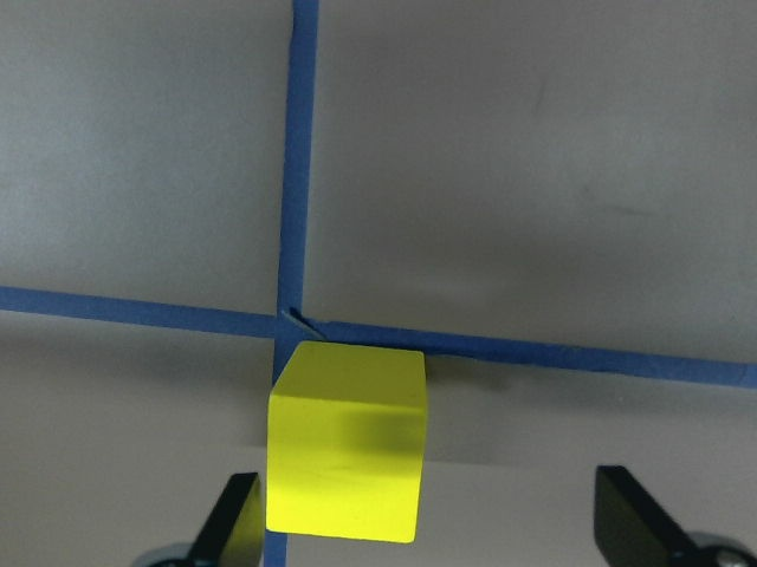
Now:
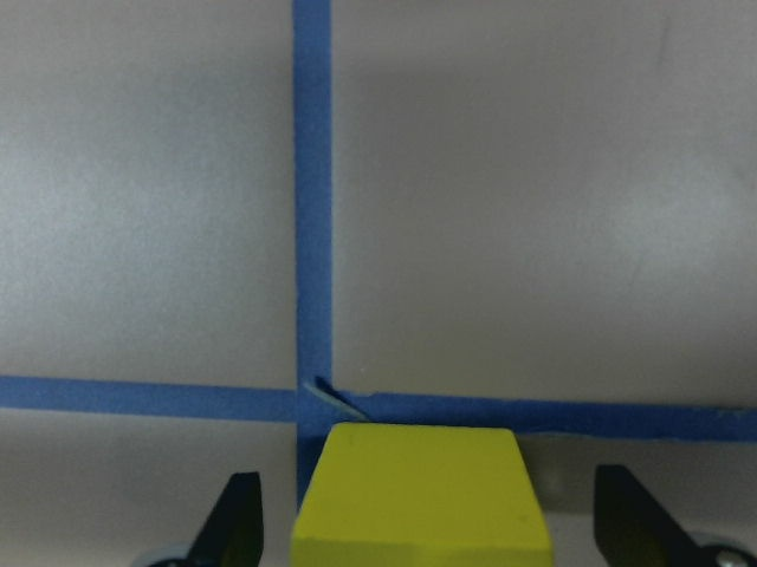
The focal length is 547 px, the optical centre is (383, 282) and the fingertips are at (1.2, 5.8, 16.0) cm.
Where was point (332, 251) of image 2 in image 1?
[307, 220]
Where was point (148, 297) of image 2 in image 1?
[171, 240]
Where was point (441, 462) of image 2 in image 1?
[373, 368]
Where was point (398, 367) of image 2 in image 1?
[348, 304]
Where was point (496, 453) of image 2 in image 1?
[407, 362]
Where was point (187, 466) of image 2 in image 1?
[195, 363]
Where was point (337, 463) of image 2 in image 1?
[301, 362]
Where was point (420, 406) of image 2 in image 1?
[362, 333]
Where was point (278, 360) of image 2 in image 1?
[264, 294]
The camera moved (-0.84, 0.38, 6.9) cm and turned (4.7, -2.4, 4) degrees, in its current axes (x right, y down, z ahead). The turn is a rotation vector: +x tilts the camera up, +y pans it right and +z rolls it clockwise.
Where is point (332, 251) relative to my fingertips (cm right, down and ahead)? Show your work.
Match in image 1: (307, 220)
Lens distortion: small
With the camera's turn undone = (307, 220) rotated by (-4.7, 2.4, -4) degrees = (328, 270)
Shift in y = 270 − 251 = 19 px
Pixels from centre = 270 − 282 = -12 px
Depth = (focal length × move down − pixels from centre × move ahead) ÷ shift = (547 × 0.38 − (-12) × 6.9) ÷ 19 = (207.86 − (-82.8)) ÷ 19 = 290.66 ÷ 19 = 15.3 cm
Right of the camera = (x − centre x) × depth ÷ focal length = (332 − 383) × 15.3 ÷ 547 = -1.4 cm
Down from the camera = (y − centre y) × depth ÷ focal length = (251 − 282) × 15.3 ÷ 547 = -0.9 cm
Offset = (right, down, depth) − fingertips = (-1.4, -0.9, 15.3) − (1.2, 5.8, 16.0) = (-2.6, -6.7, -0.7) cm
Between the fingers? no
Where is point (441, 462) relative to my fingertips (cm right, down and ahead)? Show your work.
Match in image 1: (373, 368)
Lens distortion: small
With the camera's turn undone = (373, 368) rotated by (-4.7, 2.4, -4) degrees = (404, 414)
Shift in y = 414 − 462 = -48 px
Pixels from centre = 414 − 282 = 132 px
Depth = (focal length × move down − pixels from centre × move ahead) ÷ shift = (547 × 0.38 − 132 × 6.9) ÷ (-48) = (207.86 − 910.8) ÷ (-48) = -702.94 ÷ (-48) = 14.6 cm
Right of the camera = (x − centre x) × depth ÷ focal length = (441 − 383) × 14.6 ÷ 547 = 1.5 cm
Down from the camera = (y − centre y) × depth ÷ focal length = (462 − 282) × 14.6 ÷ 547 = 4.8 cm
Offset = (right, down, depth) − fingertips = (1.5, 4.8, 14.6) − (1.2, 5.8, 16.0) = (0.3, -1.0, -1.4) cm
Between the fingers? maybe
